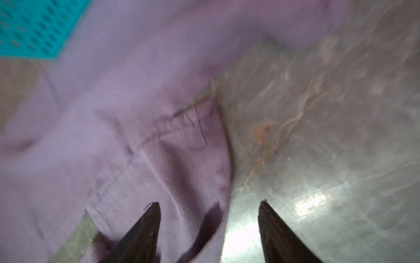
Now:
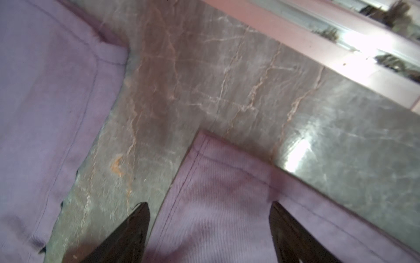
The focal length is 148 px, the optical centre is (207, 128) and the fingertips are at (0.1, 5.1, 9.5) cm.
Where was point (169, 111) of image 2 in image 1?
[365, 104]
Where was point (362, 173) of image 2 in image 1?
out of view
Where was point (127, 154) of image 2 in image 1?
[282, 125]
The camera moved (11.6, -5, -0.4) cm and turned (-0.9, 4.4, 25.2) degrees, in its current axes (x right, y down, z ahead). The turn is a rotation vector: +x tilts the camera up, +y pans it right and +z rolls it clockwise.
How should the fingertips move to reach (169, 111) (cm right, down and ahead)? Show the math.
In image 1: (365, 104)
Lens distortion: small
Without the rotation = (365, 104) rotated by (0.9, -4.4, -25.2) degrees = (320, 45)
Shift in x = 320 - 169 = 151 px
Pixels from centre = 320 - 207 = 113 px
Depth = (focal length * move right - pixels from centre * move ahead) / shift = (148 * 11.6 - 113 * (-0.4)) / 151 = (1716.8 - (-45.2)) / 151 = 1762 / 151 = 11.7 cm
Right of the camera = (x - centre x) * depth / focal length = (169 - 207) * 11.7 / 148 = -3.0 cm
Down from the camera = (y - centre y) * depth / focal length = (111 - 128) * 11.7 / 148 = -1.3 cm
Offset = (right, down, depth) - fingertips = (-3.0, -1.3, 11.7) - (0.1, 5.1, 9.5) = (-3.1, -6.4, 2.2) cm
If I closed now, would that point be between the fingertips? no
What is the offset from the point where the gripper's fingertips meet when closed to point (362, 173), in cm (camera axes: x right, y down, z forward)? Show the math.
In image 1: out of view, so can't triangulate
Depth: about 9.4 cm
Right of the camera: about 9.9 cm
Down from the camera: about 2.7 cm
Offset = (right, down, depth) - fingertips = (9.9, 2.7, 9.4) - (0.1, 5.1, 9.5) = (9.8, -2.4, -0.1) cm
If I closed now, would that point be between the fingertips? no
